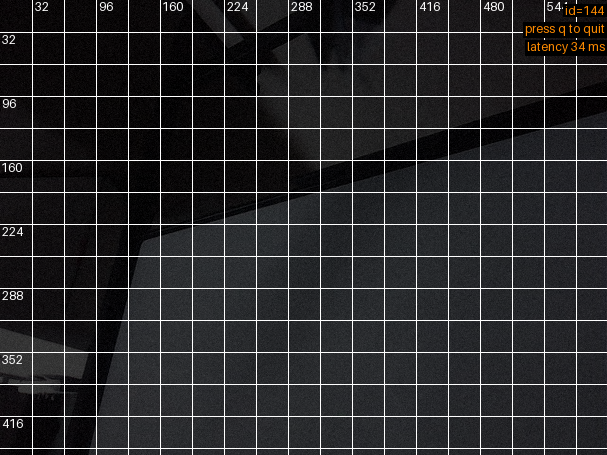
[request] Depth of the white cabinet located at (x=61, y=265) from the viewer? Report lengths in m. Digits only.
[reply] 1.55
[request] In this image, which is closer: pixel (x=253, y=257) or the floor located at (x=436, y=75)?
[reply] pixel (x=253, y=257)
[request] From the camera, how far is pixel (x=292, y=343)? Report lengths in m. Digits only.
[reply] 0.48
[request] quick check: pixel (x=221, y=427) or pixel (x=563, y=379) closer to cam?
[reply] pixel (x=563, y=379)
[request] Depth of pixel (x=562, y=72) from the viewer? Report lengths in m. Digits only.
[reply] 1.26
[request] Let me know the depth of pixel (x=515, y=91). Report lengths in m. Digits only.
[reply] 1.32
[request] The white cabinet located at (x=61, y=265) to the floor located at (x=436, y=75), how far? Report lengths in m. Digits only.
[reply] 1.41
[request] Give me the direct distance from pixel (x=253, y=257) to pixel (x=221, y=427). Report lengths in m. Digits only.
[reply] 0.20
